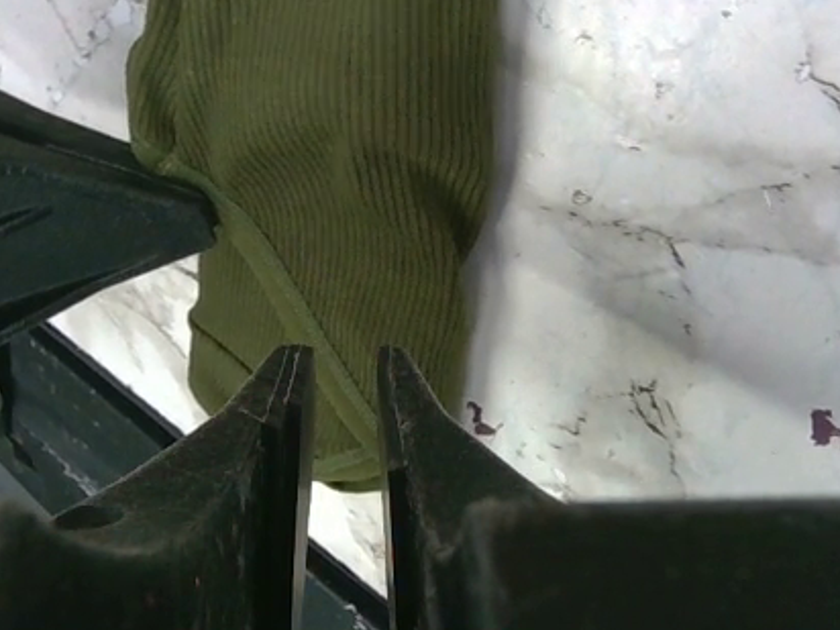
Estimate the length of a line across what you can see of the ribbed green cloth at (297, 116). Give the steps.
Real size: about 7.9 cm
Edge pixels: (130, 106), (490, 128)
Apparent size = sqrt((490 - 130)^2 + (128 - 106)^2) = 361 px
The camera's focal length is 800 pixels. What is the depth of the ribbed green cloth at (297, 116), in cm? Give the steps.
Distance from the camera = focal length * real size / apparent size = 800 * 7.9 / 361 = 17.5 cm
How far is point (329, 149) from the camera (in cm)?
16.5
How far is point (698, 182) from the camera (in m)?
0.14
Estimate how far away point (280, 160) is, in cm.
17.2
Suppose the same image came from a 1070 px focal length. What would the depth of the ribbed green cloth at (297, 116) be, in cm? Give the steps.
Distance from the camera = focal length * real size / apparent size = 1070 * 7.9 / 361 = 23.4 cm
